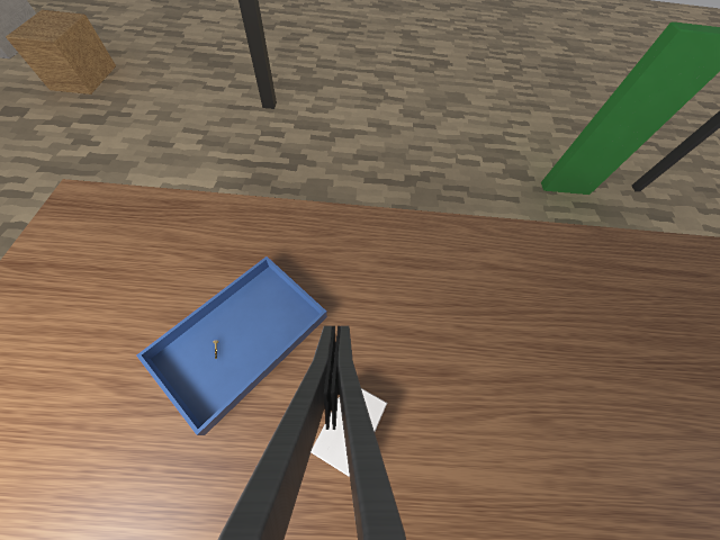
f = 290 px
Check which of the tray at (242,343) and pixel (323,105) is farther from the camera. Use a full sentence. Out of the tray at (242,343) and pixel (323,105), the one further from the camera is pixel (323,105).
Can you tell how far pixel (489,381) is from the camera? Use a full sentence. Pixel (489,381) is at a depth of 42.1 centimeters.
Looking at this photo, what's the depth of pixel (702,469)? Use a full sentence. Pixel (702,469) appears at a camera distance of 38.5 centimeters.
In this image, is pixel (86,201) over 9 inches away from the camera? yes
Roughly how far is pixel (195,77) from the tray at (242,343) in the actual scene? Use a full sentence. The 3D distance between pixel (195,77) and the tray at (242,343) comes to 234.6 centimeters.
